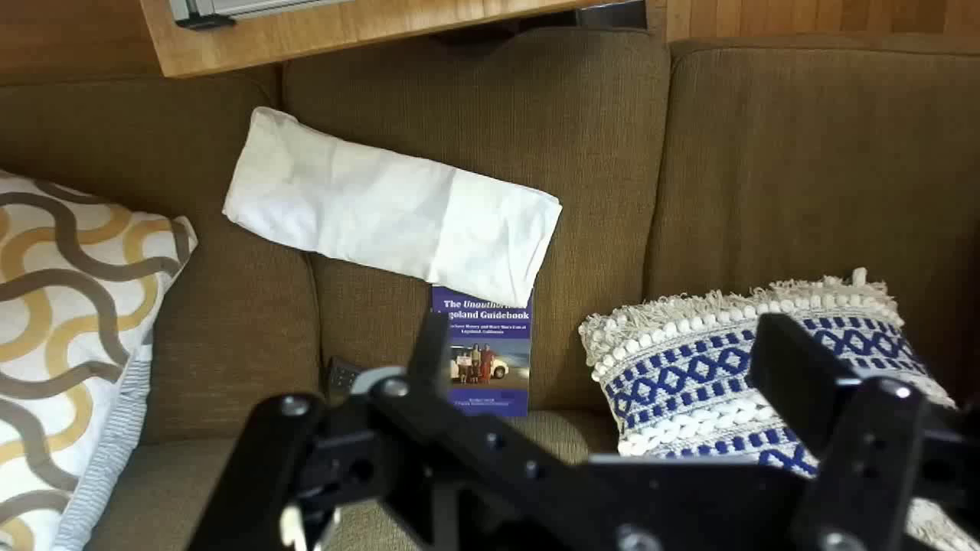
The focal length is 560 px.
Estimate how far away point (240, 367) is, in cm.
92.2
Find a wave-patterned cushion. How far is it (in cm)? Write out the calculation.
Pixel: (85, 298)
Edges: (98, 198), (98, 519)
Apparent size = 519 - 198 = 321 px
Real size ≈ 45.0 cm
Distance from the camera = focal length · real size / apparent size = 560 · 45.0 / 321 = 78.5 cm
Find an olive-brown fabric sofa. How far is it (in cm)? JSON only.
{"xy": [598, 146], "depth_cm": 78.6}
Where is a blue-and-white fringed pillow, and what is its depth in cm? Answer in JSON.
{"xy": [681, 375], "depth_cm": 76.1}
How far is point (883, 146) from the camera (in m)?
0.78
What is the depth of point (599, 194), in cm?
81.1
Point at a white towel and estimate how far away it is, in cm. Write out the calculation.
Pixel: (391, 207)
Edges: (236, 164), (544, 258)
Apparent size = √((544 - 236)² + (258 - 164)²) = 322 px
Real size ≈ 45.5 cm
Distance from the camera = focal length · real size / apparent size = 560 · 45.5 / 322 = 79.1 cm
